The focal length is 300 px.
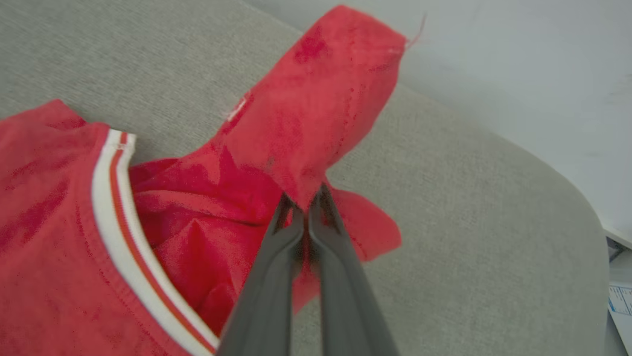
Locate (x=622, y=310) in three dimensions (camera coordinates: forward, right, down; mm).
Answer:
(632, 667, 290)

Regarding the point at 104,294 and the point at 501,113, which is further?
the point at 501,113

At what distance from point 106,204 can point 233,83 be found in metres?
0.123

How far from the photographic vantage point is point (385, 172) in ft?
0.767

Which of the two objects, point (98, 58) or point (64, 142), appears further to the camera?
point (98, 58)

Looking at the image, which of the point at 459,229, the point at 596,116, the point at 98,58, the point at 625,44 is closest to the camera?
the point at 98,58

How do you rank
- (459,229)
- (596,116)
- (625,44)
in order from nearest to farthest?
(459,229)
(625,44)
(596,116)

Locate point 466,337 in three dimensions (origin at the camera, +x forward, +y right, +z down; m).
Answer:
(0.222, 0.112, 0.119)

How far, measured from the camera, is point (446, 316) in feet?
0.723

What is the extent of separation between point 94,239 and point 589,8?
456 millimetres

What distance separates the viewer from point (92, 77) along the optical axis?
18.6cm

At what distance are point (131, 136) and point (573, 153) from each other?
0.615 meters

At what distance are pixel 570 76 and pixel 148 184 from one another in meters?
0.478

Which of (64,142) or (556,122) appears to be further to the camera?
(556,122)

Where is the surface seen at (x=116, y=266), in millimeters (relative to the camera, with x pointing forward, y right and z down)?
(133, -93, 41)

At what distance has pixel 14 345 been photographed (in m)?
0.124

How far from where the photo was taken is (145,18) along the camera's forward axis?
212 millimetres

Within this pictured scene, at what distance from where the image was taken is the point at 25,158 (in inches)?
5.49

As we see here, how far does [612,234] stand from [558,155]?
35.3 cm

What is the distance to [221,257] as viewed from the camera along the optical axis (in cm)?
15.7

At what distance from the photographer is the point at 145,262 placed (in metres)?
0.136

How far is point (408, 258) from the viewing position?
0.221m

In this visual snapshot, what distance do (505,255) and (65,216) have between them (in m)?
0.309
